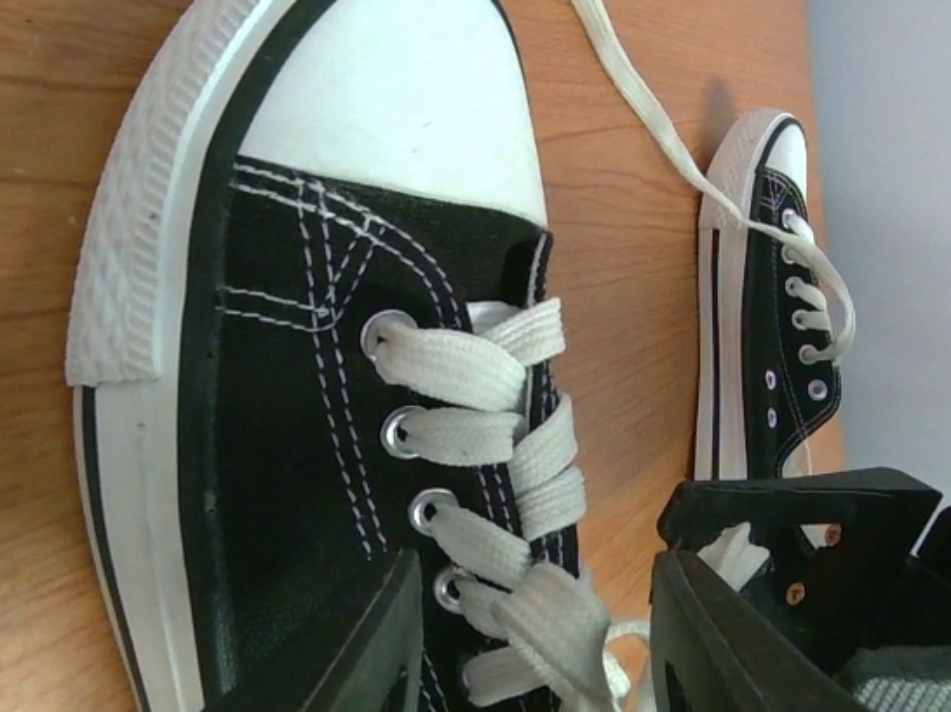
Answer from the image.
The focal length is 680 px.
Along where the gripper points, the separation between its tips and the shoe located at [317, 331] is 1.0 inches.
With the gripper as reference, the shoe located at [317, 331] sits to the left.
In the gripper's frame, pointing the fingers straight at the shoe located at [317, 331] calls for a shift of 1.3 inches to the left and 1.2 inches up.
